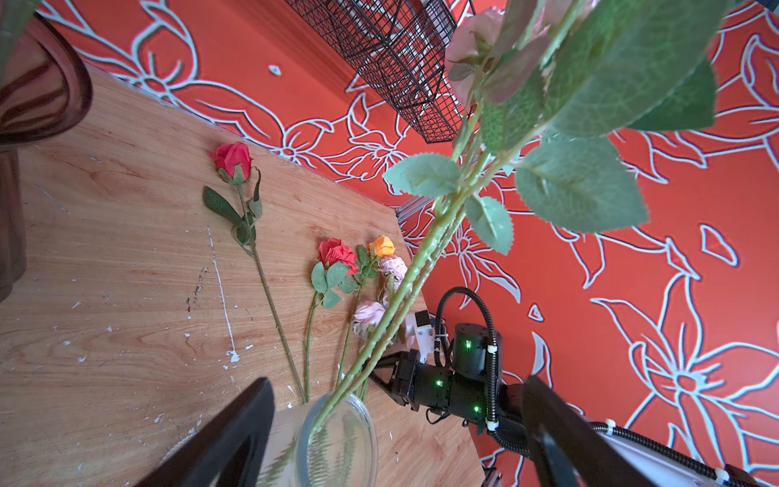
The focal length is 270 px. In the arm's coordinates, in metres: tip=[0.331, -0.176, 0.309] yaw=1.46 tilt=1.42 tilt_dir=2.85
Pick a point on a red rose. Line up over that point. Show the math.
Red rose: pixel (334, 252)
Where the gripper would land: below the image
Error right in the image ≈ 0.127 m
Error up in the image ≈ 0.338 m
Image right, in the arm's axes = (cos(yaw), sin(yaw)) = (cos(1.46), sin(1.46)) = (0.111, 0.994)
Image up, in the arm's axes = (-sin(yaw), cos(yaw)) = (-0.994, 0.111)
Move = error right · image right + error up · image up = 0.127 · (0.111, 0.994) + 0.338 · (-0.994, 0.111) = (-0.322, 0.164) m
New position = tip + move = (0.331, -0.176) + (-0.322, 0.164) = (0.009, -0.012) m
Length of the move = √((-0.322)² + 0.164²) = 0.361 m
Already lined up (within 0.02 m)? 0.361 ≥ 0.02, so no
